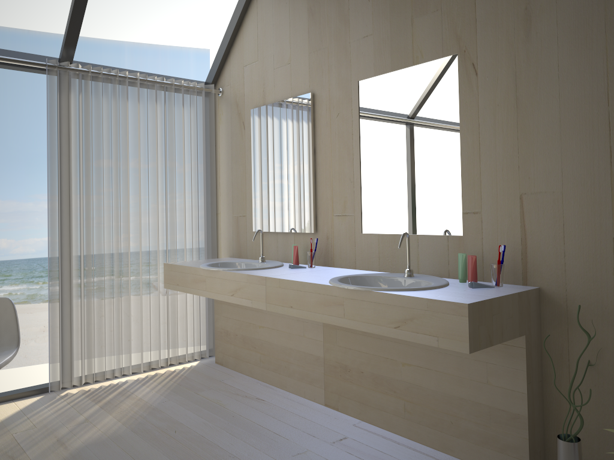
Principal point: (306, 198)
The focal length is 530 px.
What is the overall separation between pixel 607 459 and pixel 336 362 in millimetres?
1352

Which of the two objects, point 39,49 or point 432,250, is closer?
point 432,250

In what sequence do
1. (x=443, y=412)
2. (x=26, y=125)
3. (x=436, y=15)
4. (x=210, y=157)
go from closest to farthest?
(x=443, y=412), (x=436, y=15), (x=210, y=157), (x=26, y=125)

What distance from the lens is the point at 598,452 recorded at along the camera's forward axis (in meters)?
2.04

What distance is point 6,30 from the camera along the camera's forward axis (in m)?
12.3

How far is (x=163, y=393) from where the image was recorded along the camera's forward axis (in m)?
3.30

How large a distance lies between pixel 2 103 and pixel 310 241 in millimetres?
11556

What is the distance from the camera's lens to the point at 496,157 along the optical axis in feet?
7.74

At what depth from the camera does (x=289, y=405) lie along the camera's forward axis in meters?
3.05

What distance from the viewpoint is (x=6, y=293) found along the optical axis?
12.1 meters

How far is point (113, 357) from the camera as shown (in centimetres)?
351

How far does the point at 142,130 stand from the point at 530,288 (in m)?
2.72

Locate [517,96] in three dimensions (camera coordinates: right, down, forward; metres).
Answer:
(0.91, -0.44, 2.28)

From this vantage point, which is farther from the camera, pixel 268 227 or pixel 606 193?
pixel 268 227

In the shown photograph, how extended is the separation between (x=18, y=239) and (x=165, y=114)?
33.6 ft

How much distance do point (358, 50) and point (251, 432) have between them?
213 cm

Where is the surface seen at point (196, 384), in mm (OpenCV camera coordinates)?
(-718, 1215, 3462)

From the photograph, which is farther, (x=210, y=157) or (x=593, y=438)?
(x=210, y=157)

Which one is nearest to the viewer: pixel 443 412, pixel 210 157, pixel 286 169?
pixel 443 412

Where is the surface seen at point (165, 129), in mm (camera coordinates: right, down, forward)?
(-1020, -498, 3819)

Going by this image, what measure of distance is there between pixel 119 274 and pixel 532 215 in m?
2.60

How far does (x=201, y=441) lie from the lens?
8.49 feet

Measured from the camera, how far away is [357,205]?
3013mm
